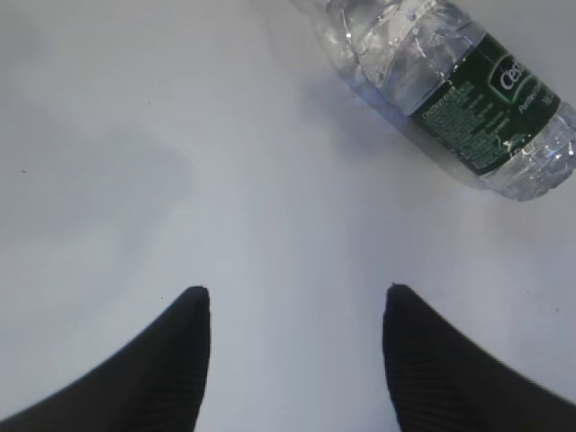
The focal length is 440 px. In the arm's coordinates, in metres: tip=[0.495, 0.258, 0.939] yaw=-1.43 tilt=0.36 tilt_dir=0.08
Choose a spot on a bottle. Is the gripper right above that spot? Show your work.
Bottle: at (418, 51)
Where the gripper would land: (287, 247)
Error right in the image ~ 0.068 m
Error up in the image ~ 0.111 m
Image right, in the arm's axes = (cos(yaw), sin(yaw)) = (cos(-1.43), sin(-1.43)) = (0.140, -0.990)
Image up, in the arm's axes = (-sin(yaw), cos(yaw)) = (0.990, 0.140)
Move = error right * image right + error up * image up = 0.068 * (0.140, -0.990) + 0.111 * (0.990, 0.140) = (0.119, -0.052) m
New position = tip + move = (0.495, 0.258) + (0.119, -0.052) = (0.614, 0.206) m
Length of the move = sqrt(0.119**2 + (-0.052)**2) = 0.130 m
Lined up (within 0.02 m)? 0.130 >= 0.02, so no
